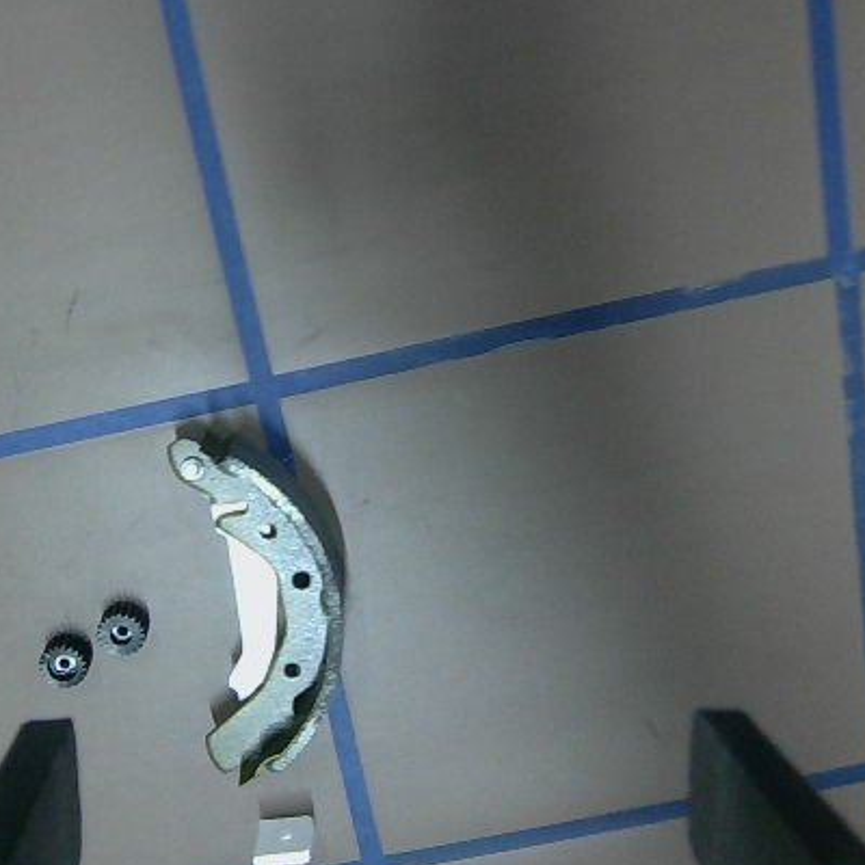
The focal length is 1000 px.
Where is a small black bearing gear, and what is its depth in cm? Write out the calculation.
Pixel: (65, 658)
Edges: (56, 684), (76, 633)
Size in pixels = sqrt((76 - 56)**2 + (684 - 633)**2) = 55 px
Real size ~ 2.5 cm
Distance = focal length * real size / size in pixels = 1000 * 2.5 / 55 = 45.5 cm
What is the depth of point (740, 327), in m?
0.43
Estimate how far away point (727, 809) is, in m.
0.13
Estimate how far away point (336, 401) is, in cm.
44.6
